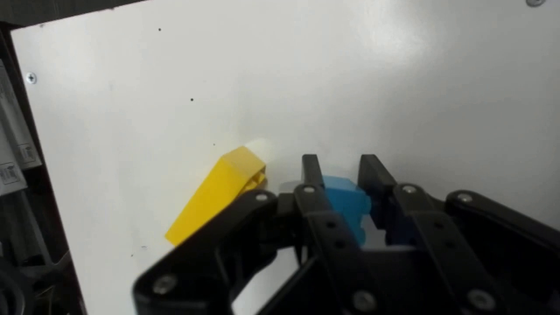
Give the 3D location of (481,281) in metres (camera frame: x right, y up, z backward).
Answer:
(0.045, -0.027, -0.072)

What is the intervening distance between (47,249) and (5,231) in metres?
0.247

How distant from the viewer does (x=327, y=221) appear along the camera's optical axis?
0.098 metres

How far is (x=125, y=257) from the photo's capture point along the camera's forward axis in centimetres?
24.0

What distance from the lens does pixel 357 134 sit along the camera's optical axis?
0.176 meters

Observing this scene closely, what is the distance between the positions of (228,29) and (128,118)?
0.294 feet

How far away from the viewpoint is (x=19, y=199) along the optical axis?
123.2cm

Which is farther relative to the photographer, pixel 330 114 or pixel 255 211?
pixel 330 114

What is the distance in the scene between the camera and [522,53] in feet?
0.489

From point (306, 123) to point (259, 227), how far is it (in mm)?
86

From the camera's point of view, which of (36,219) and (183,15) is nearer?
(183,15)

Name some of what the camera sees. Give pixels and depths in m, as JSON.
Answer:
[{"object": "tabletop", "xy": [123, 145], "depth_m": 0.216}]

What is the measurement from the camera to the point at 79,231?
9.65 inches

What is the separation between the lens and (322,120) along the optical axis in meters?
0.179

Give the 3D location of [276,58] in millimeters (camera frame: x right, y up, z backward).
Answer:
(-3, 56, -178)

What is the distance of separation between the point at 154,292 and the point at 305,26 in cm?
14.5

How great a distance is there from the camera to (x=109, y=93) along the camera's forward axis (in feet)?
0.688

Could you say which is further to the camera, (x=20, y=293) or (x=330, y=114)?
(x=20, y=293)
